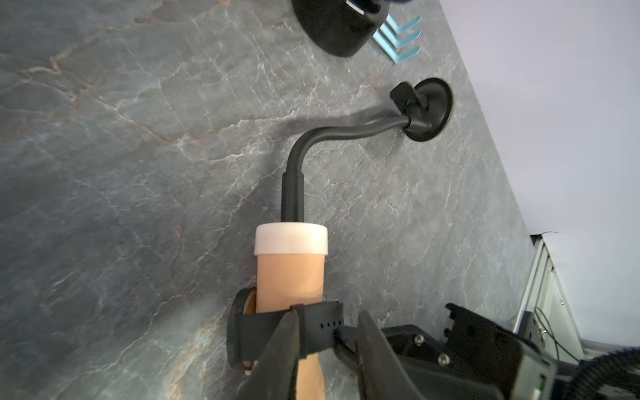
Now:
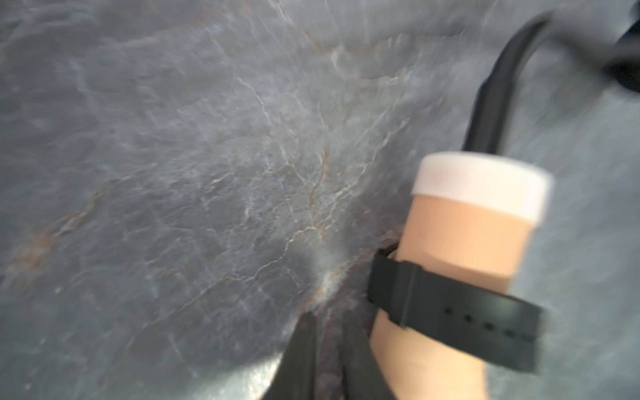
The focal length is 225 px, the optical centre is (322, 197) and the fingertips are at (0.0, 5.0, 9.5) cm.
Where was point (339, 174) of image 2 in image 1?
[198, 242]
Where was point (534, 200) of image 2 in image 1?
[323, 241]
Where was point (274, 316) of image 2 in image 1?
[145, 390]
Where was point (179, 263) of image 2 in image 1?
[19, 377]
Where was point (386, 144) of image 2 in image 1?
[239, 207]
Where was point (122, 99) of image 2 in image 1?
out of view
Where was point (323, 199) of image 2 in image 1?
[184, 267]
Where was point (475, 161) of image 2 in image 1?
[286, 228]
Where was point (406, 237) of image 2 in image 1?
[259, 284]
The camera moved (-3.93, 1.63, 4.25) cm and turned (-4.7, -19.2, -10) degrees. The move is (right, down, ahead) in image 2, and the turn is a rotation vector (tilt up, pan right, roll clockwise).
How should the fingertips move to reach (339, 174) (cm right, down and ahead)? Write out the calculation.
In image 1: (198, 242)
Lens distortion: small
Without the rotation = (198, 242) rotated by (4.7, 19.2, 10) degrees = (281, 206)
Parallax in x = 281 - 339 = -58 px
Pixels from centre = 281 - 322 = -41 px
Depth = (focal length * move right - pixels from centre * move ahead) / parallax = (225 * (-3.93) - (-41) * 4.25) / (-58) = (-884.25 - (-174.25)) / (-58) = -710 / (-58) = 12.2 cm
Right of the camera = (x - centre x) * depth / focal length = (339 - 322) * 12.2 / 225 = 0.9 cm
Down from the camera = (y - centre y) * depth / focal length = (174 - 197) * 12.2 / 225 = -1.2 cm
From the fingertips = (right, down, depth) - fingertips = (0.9, -1.2, 12.2) - (0.0, 5.0, 9.5) = (0.9, -6.2, 2.7) cm
Between the fingers? no
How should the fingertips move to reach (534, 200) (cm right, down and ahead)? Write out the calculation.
In image 1: (323, 241)
Lens distortion: small
Without the rotation = (323, 241) rotated by (4.7, 19.2, 10) degrees = (394, 230)
Parallax in x = 394 - 534 = -140 px
Pixels from centre = 394 - 322 = 72 px
Depth = (focal length * move right - pixels from centre * move ahead) / parallax = (225 * (-3.93) - 72 * 4.25) / (-140) = (-884.25 - 306) / (-140) = -1190.25 / (-140) = 8.5 cm
Right of the camera = (x - centre x) * depth / focal length = (534 - 322) * 8.5 / 225 = 8.0 cm
Down from the camera = (y - centre y) * depth / focal length = (200 - 197) * 8.5 / 225 = 0.1 cm
From the fingertips = (right, down, depth) - fingertips = (8.0, 0.1, 8.5) - (0.0, 5.0, 9.5) = (8.0, -4.9, -1.0) cm
Between the fingers? no
